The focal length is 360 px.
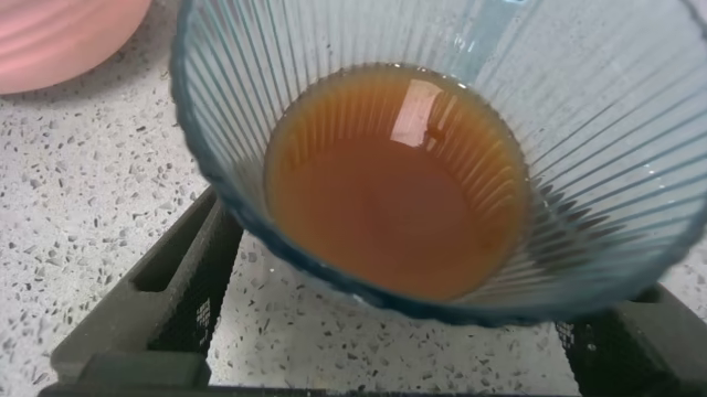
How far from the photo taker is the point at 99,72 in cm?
17.2

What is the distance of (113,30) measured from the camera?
0.141 meters

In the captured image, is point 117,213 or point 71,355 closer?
point 71,355

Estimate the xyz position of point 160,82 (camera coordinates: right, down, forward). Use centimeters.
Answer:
(-9.2, -5.9, 17.3)

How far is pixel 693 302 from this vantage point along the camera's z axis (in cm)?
15.3

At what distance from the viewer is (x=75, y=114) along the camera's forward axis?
0.163m

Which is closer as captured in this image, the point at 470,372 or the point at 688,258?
the point at 470,372

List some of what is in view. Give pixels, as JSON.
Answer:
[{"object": "cup", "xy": [619, 165]}]

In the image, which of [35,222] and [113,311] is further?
[35,222]

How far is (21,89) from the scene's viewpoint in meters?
0.139

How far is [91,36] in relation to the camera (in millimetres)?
135

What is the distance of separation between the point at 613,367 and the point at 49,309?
0.178 metres

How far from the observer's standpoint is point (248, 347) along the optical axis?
13.3 cm

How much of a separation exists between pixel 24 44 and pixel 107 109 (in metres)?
0.048

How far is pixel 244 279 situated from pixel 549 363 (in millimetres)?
124

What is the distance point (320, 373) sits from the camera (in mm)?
132

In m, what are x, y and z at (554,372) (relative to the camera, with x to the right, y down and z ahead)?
(0.079, 0.066, 0.138)

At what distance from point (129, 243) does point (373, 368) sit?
10.9 centimetres
